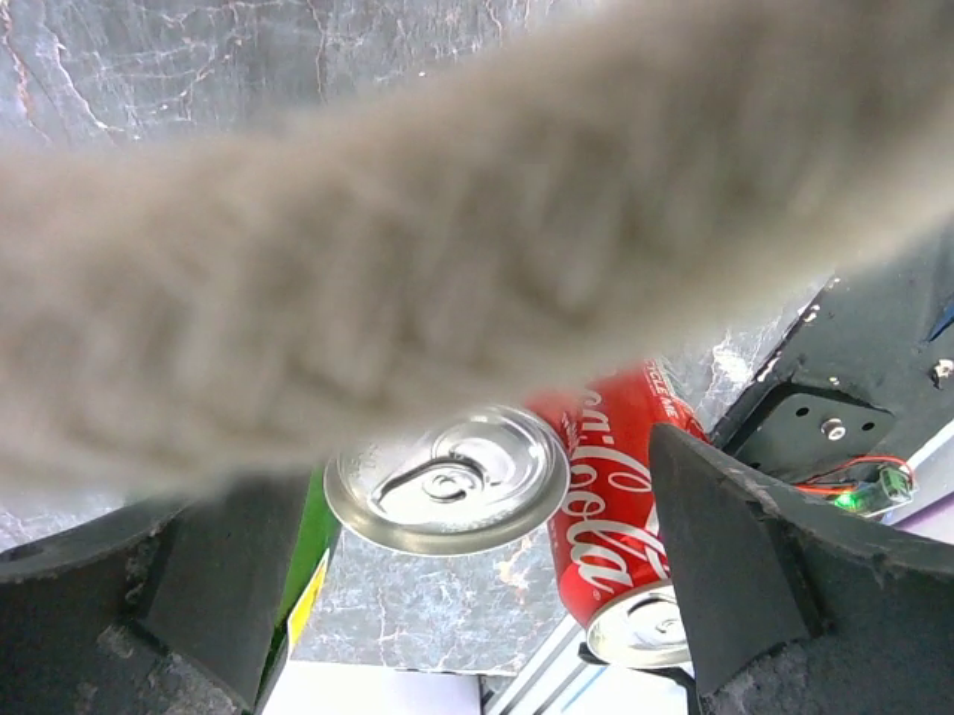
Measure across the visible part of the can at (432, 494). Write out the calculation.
True size ≈ 5.3 cm
Endpoints: (342, 524), (565, 452)
Apparent size = √((565 - 342)² + (524 - 452)²) = 234 px
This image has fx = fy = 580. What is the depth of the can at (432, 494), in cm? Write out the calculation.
Depth = focal length × true size / apparent size = 580 × 5.3 / 234 = 13.1 cm
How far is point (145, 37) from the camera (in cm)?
16.8
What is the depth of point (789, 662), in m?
0.078
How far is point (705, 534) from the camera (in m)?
0.107
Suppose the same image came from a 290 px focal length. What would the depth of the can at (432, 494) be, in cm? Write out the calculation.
Depth = focal length × true size / apparent size = 290 × 5.3 / 234 = 6.6 cm
